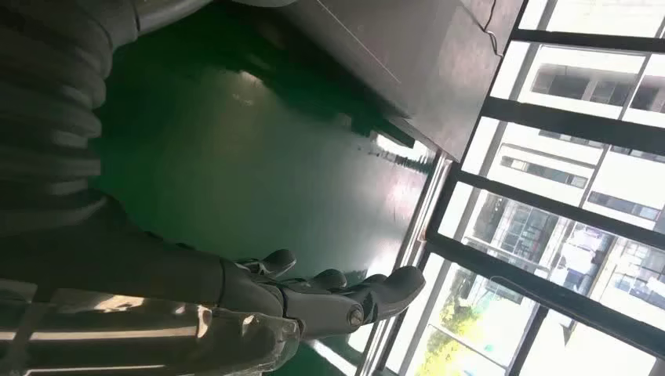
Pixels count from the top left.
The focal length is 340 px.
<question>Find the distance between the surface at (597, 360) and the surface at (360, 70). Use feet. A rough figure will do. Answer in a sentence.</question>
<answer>I'd say 10 ft.</answer>
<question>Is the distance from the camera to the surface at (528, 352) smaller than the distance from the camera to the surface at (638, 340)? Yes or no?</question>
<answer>No</answer>
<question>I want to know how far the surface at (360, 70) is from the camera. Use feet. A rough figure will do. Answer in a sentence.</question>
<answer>It's 1 ft away.</answer>
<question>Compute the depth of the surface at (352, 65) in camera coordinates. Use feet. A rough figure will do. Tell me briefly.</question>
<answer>About 1 ft from the camera.</answer>
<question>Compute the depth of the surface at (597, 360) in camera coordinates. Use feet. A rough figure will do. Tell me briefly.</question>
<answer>Roughly 7 ft.</answer>
